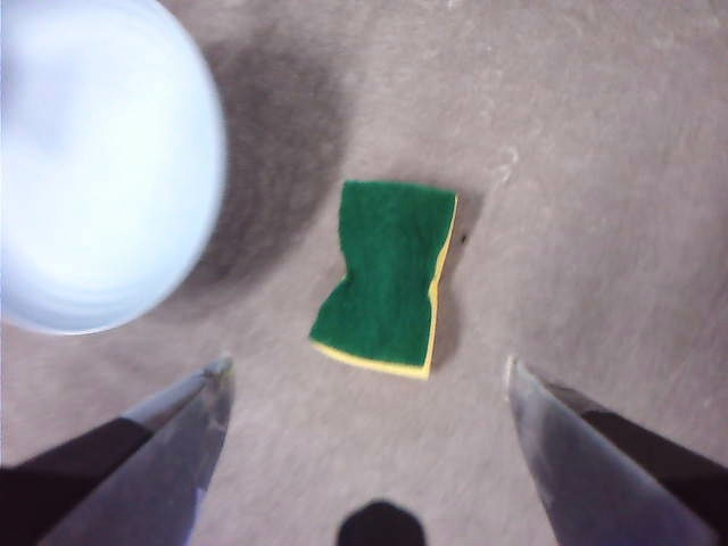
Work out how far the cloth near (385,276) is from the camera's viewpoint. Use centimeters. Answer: I'd estimate 27.3 cm.
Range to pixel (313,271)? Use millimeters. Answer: 324 mm from the camera.
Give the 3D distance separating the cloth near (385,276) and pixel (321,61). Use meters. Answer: It comes to 0.180 m.
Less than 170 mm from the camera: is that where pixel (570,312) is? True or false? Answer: False.
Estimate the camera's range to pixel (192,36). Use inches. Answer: 15.9 in, roughly.
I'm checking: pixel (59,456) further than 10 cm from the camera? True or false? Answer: False.
